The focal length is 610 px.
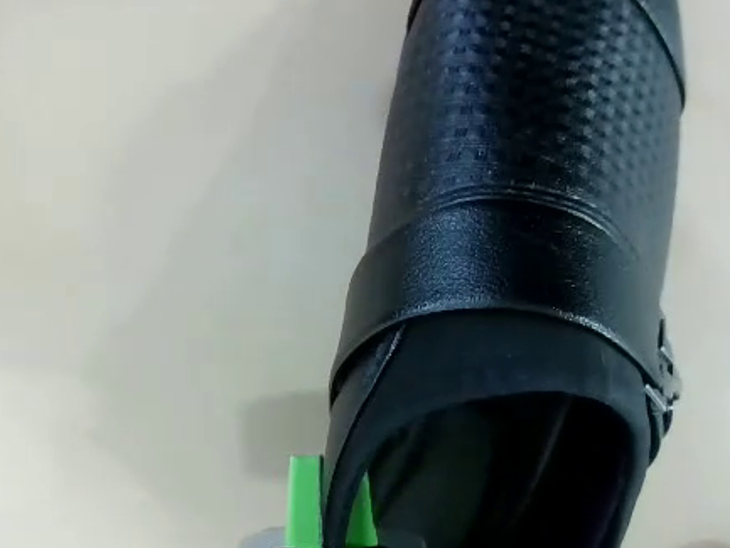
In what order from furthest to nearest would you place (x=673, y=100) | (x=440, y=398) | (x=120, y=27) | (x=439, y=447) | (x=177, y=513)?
(x=177, y=513)
(x=120, y=27)
(x=439, y=447)
(x=673, y=100)
(x=440, y=398)

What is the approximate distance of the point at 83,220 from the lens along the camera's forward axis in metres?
0.188

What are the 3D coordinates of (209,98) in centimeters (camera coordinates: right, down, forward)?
(-4.7, -5.5, 18.2)

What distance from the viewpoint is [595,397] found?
9.6 centimetres

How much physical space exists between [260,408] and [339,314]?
41 millimetres

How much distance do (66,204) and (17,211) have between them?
0.79 inches

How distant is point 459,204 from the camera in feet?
0.369

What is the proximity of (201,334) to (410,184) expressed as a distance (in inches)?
3.99

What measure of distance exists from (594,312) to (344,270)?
0.327 feet

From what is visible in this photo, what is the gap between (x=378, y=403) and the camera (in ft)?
0.332

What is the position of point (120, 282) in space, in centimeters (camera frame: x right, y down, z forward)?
(-8.0, 0.2, 19.1)

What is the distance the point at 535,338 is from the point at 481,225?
0.076 ft

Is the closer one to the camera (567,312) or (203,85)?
(567,312)

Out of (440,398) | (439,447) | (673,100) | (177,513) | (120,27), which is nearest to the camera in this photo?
(440,398)

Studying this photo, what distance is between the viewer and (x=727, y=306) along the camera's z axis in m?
0.188

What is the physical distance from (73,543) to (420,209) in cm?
19.3

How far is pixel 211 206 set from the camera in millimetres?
187

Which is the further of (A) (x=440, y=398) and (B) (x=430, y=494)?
(B) (x=430, y=494)

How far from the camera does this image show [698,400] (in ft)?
0.634

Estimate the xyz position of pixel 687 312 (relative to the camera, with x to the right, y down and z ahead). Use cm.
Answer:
(11.0, 1.1, 18.9)

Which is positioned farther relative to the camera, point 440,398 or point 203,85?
point 203,85

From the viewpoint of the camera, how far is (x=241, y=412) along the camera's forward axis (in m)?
0.196

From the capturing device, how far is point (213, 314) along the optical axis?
19.2 centimetres
